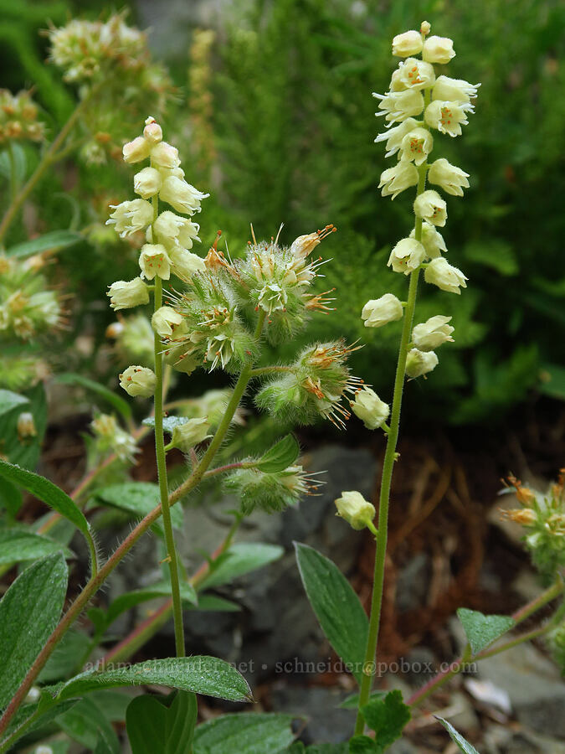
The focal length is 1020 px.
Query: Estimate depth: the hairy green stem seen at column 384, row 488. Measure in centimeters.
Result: ~19.4 centimeters.
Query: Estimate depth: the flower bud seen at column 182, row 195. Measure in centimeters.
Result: ~18.1 centimeters.
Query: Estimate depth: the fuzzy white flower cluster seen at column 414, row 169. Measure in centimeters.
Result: ~18.9 centimeters.
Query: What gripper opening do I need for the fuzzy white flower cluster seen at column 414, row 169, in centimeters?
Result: ~1.6 centimeters.
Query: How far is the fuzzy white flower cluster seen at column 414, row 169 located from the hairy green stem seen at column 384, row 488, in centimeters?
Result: ~6.0 centimeters.
